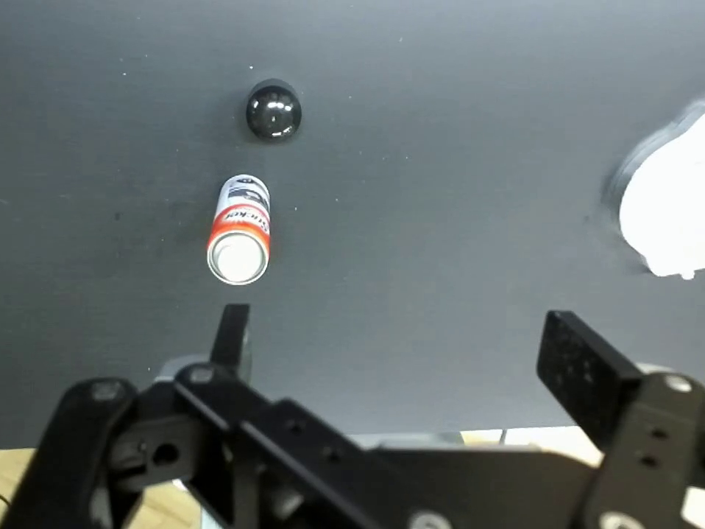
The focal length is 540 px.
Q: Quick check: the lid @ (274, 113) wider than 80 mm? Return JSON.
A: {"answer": false}
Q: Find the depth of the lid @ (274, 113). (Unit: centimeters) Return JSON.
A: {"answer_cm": 49.3}
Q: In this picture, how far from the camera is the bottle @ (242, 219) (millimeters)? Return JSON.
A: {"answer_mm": 460}
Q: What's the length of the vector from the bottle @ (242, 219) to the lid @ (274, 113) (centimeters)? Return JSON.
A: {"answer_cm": 10.9}
